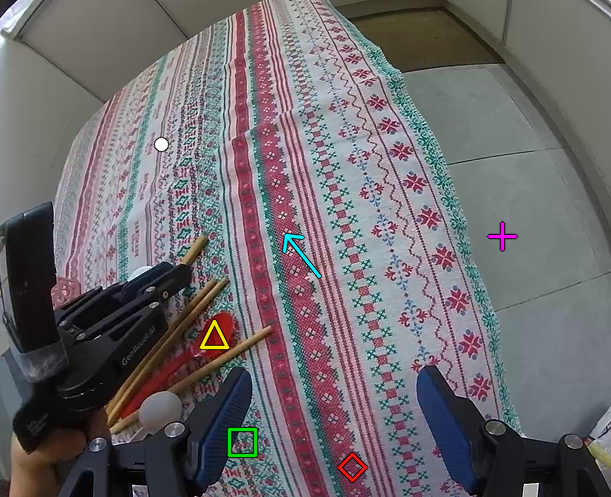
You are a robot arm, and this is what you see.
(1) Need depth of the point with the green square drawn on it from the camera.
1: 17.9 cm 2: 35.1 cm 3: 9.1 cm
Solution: 1
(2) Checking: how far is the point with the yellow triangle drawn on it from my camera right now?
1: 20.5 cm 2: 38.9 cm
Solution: 1
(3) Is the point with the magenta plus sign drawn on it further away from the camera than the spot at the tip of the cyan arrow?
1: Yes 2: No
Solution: 1
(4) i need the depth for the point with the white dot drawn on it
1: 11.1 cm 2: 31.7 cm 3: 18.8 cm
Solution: 2
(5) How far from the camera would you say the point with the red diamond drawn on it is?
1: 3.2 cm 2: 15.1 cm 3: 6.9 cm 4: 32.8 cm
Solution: 2
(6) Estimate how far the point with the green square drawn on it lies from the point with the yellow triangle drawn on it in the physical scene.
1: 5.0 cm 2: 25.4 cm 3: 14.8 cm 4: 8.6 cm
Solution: 4
